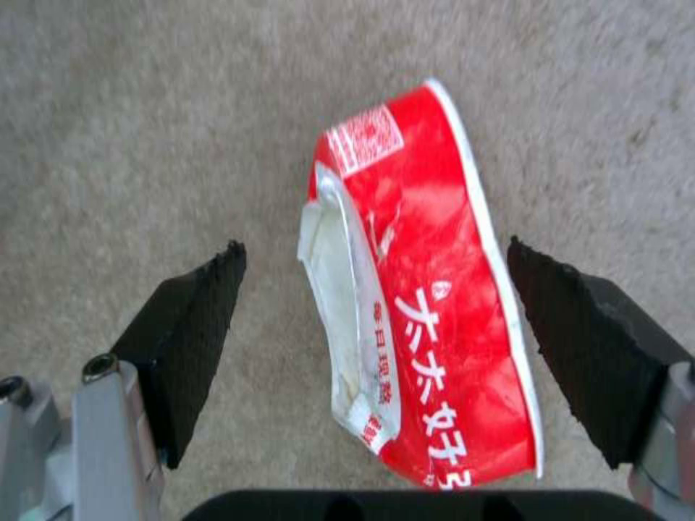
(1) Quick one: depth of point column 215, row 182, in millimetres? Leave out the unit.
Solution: 227
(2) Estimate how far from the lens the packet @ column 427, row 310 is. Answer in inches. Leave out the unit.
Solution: 7
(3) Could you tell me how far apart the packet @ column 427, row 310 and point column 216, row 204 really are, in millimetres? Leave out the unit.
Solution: 142
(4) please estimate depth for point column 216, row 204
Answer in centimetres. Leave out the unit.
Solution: 23
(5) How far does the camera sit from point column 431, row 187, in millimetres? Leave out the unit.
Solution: 184
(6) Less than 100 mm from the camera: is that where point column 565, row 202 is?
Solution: nope
